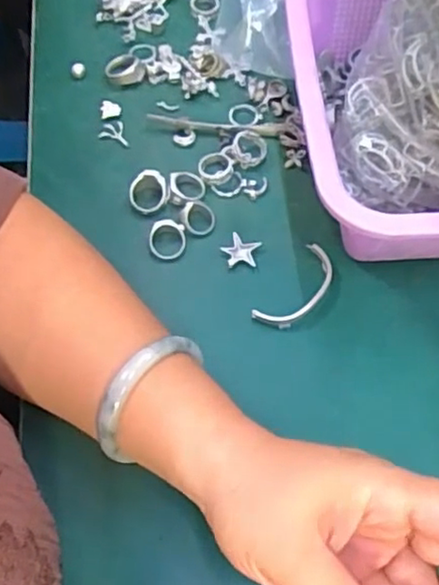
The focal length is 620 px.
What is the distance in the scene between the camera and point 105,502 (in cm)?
32.3

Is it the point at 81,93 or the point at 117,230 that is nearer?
the point at 117,230

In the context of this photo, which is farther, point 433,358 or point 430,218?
point 433,358

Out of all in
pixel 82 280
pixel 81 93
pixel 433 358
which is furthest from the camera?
pixel 81 93

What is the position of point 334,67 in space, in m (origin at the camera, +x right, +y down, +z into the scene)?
(0.080, -0.155, 0.448)

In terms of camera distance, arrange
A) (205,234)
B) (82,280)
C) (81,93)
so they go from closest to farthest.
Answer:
(82,280) → (205,234) → (81,93)

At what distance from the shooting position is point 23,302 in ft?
0.991

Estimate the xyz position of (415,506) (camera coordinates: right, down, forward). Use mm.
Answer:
(73, 80, 225)

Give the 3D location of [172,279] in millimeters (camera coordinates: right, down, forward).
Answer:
(-29, -6, 390)

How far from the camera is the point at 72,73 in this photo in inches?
18.31

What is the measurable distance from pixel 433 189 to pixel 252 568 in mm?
229

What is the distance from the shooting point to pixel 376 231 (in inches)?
12.52

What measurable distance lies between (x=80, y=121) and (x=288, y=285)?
19.2cm

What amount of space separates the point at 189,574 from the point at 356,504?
11.9 cm

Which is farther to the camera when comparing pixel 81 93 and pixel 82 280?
pixel 81 93

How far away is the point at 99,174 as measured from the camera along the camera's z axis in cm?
42.6

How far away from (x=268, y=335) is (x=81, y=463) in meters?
0.130

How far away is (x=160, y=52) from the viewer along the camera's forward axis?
18.62 inches

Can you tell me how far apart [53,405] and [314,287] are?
0.170m

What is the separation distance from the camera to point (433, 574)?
245 mm

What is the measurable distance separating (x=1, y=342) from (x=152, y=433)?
0.307 ft

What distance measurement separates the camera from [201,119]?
1.469ft

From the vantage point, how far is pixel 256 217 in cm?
41.5
